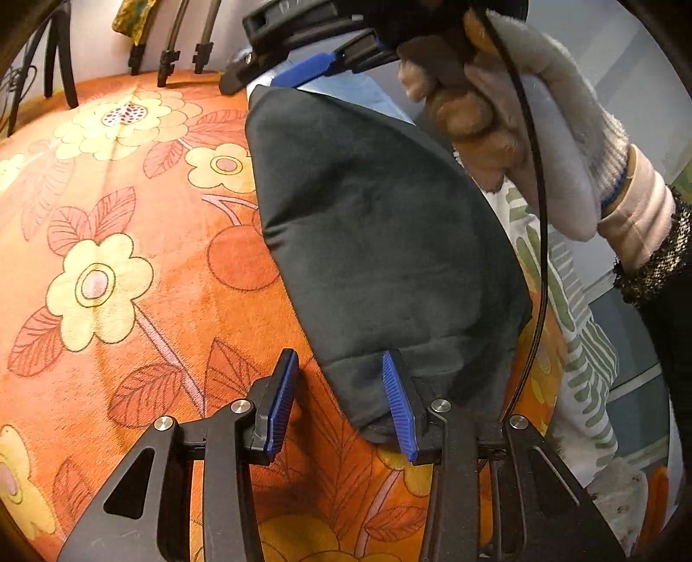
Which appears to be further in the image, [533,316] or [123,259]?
[533,316]

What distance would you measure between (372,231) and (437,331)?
2.65 inches

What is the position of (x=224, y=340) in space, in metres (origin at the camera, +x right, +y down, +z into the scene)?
(-0.052, 0.024, 0.109)

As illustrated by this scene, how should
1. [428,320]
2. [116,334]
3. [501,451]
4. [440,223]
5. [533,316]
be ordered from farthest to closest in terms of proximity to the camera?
[533,316] → [440,223] → [428,320] → [116,334] → [501,451]

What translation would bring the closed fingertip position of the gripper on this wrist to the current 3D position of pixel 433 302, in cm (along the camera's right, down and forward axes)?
(5.1, -2.6, 1.2)

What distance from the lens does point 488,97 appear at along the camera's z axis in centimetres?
8.6

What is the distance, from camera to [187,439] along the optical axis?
0.061 metres

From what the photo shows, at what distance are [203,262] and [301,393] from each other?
8.2 centimetres

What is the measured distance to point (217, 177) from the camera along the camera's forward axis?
0.161 m

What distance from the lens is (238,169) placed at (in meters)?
0.174

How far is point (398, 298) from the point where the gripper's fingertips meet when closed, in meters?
0.042

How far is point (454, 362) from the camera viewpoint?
129mm

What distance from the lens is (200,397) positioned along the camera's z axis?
0.298 ft

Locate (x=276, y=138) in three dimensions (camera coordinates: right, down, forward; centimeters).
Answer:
(-4.1, -9.3, 14.5)

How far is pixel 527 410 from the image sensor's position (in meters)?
0.187

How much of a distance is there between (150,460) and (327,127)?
19.2 cm

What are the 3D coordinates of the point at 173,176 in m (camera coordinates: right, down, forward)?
(-0.113, -0.075, 0.142)

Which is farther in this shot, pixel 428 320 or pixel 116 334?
pixel 428 320

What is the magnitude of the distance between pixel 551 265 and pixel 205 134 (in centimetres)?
60.6

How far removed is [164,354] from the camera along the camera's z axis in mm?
92

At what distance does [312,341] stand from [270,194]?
85 millimetres

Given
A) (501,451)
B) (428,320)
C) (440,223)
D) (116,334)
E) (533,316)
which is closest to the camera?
(501,451)

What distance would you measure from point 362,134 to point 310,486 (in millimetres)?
208

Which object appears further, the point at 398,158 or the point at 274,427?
the point at 398,158

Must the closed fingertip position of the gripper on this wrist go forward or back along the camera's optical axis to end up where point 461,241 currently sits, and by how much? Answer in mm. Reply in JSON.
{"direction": "forward", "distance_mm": 42}

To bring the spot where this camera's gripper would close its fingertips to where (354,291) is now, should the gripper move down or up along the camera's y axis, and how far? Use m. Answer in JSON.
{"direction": "up", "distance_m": 0.032}

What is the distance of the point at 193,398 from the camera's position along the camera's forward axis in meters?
0.089
